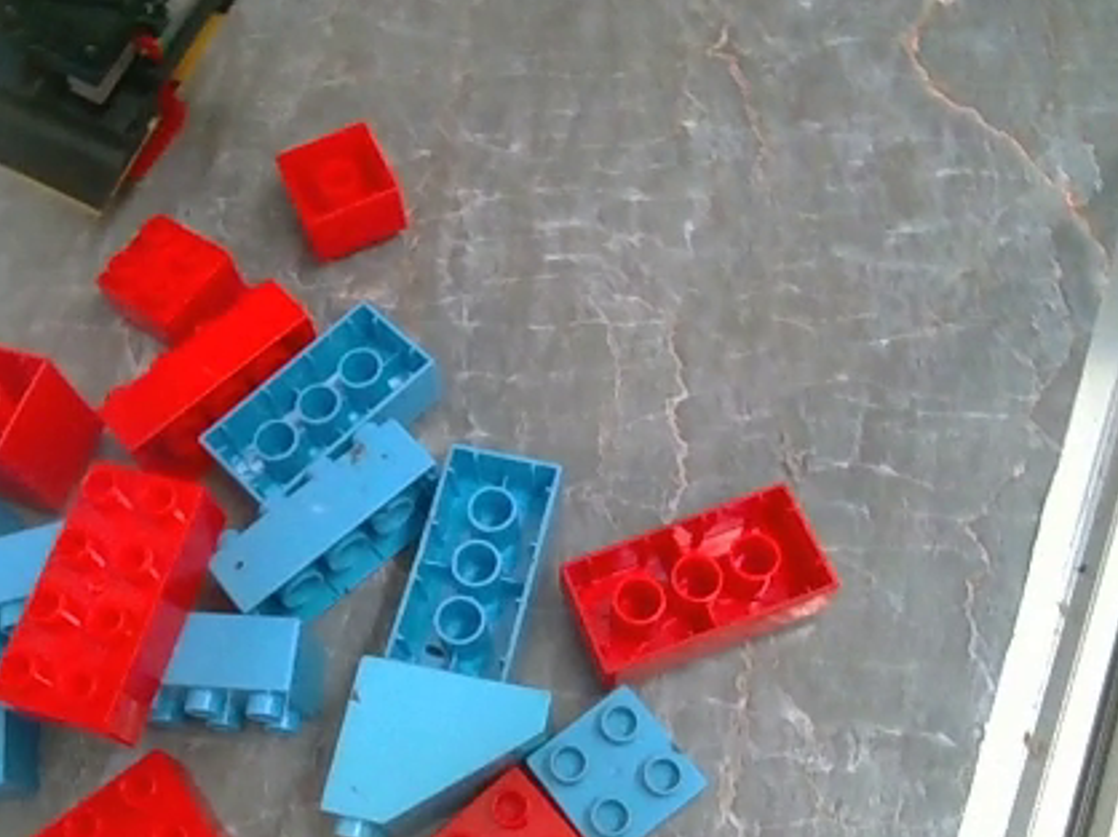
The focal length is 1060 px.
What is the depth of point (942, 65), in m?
0.35
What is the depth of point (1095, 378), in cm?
30.5
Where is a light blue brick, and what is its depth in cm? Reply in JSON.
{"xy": [362, 370], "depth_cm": 30.9}
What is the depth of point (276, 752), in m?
0.28
